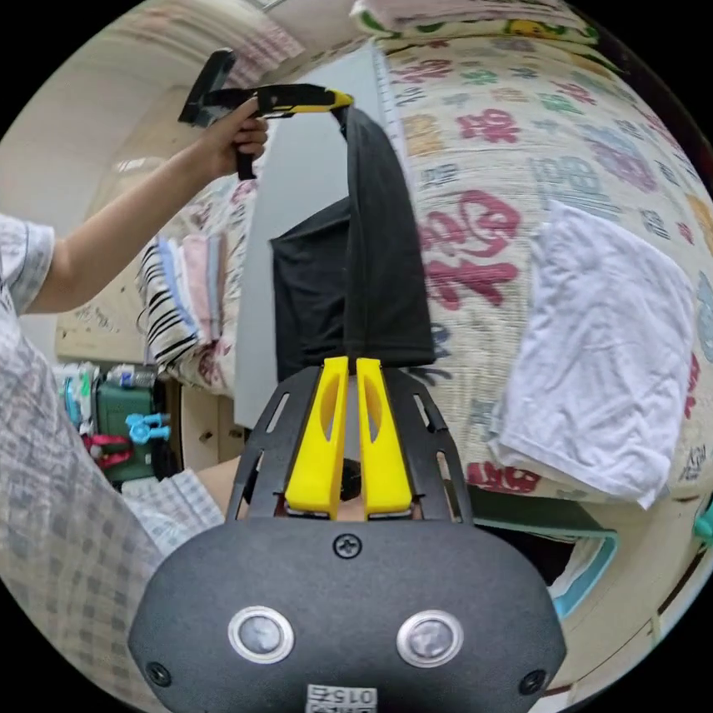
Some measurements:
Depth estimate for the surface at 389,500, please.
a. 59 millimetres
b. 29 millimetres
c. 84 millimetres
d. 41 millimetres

a.

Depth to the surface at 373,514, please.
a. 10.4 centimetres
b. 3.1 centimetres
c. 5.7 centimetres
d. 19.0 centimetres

c.

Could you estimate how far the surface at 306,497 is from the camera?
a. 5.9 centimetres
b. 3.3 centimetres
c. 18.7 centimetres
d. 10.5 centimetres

a.

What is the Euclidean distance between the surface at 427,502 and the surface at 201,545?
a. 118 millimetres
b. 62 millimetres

b.

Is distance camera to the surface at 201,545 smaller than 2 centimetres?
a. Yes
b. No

b.

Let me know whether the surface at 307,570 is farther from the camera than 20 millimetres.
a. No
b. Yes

b.

